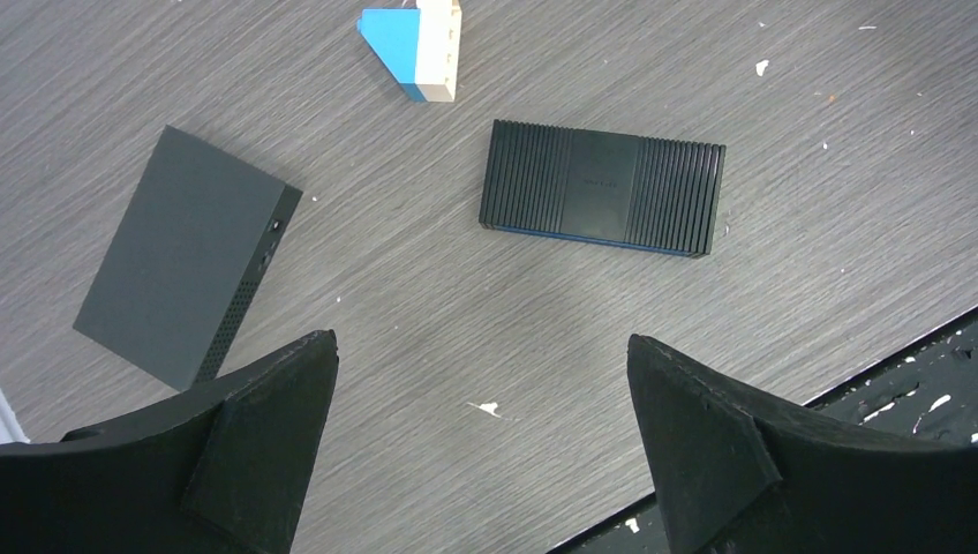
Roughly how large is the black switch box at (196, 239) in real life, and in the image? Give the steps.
Physical size ≈ 15.7 cm
Edges: (138, 366), (234, 157)
Apparent size = √((234 − 138)² + (366 − 157)²) = 230 px
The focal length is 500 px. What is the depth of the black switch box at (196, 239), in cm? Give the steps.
Distance = focal length × physical size / apparent size = 500 × 15.7 / 230 = 34.1 cm
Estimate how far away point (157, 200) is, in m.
0.34
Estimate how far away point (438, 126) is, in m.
0.34
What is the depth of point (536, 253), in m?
0.33
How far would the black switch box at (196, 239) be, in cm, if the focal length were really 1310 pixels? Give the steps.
Distance = focal length × physical size / apparent size = 1310 × 15.7 / 230 = 89.4 cm
